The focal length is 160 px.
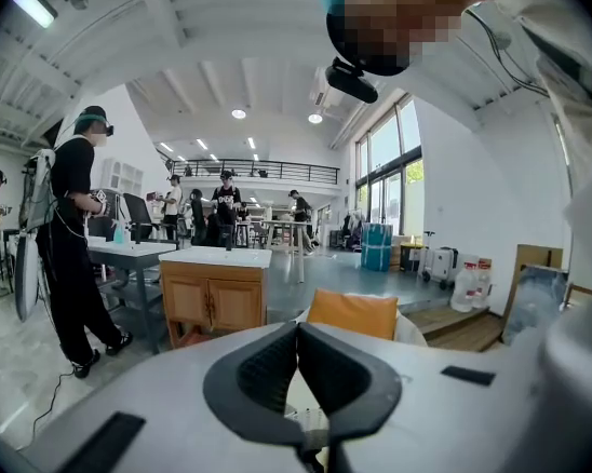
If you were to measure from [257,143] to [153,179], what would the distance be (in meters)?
4.23

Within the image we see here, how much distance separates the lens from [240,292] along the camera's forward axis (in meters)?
0.80

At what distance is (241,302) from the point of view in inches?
31.65

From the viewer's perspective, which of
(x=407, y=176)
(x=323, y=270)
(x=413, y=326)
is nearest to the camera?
(x=413, y=326)

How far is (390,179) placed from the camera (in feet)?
14.24

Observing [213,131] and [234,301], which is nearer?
[234,301]

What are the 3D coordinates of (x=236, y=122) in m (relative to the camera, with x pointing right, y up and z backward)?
(-2.437, 4.673, -5.713)

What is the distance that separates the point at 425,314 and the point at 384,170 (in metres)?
4.43

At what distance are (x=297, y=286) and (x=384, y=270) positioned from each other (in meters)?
2.00

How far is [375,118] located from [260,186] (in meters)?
5.05

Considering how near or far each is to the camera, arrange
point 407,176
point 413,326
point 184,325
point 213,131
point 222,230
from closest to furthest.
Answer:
1. point 413,326
2. point 184,325
3. point 222,230
4. point 407,176
5. point 213,131

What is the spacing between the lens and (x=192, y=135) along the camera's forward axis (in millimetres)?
5655

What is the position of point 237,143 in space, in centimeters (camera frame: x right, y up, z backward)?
(-245.2, 392.5, -612.0)

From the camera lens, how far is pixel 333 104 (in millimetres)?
4835

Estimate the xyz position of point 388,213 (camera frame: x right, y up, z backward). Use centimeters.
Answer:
(275.1, 70.8, -447.5)

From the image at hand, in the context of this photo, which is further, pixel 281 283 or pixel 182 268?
pixel 281 283

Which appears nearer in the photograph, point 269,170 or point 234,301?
point 234,301

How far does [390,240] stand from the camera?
2.96 m

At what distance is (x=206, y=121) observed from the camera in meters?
5.50

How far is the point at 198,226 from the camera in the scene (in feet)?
7.10

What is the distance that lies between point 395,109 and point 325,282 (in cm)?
519.0

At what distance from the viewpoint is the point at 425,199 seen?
2.76 metres

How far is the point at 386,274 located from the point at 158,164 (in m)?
6.22
